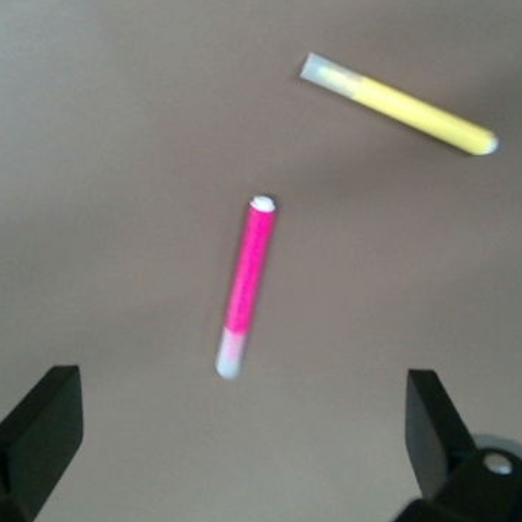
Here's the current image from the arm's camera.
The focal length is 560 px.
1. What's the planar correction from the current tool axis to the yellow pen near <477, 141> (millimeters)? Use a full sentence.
To center the yellow pen near <477, 141> on the tool axis, the gripper moves 132 millimeters to the right and 62 millimeters up.
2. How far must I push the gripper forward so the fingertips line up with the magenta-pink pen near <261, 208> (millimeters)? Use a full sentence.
Along where the gripper points, the separation between its tips and the magenta-pink pen near <261, 208> is 198 millimeters.
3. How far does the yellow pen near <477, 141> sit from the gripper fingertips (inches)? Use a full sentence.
The gap from the gripper tips to the yellow pen near <477, 141> is around 9.6 inches.
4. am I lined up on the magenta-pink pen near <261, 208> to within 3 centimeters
yes
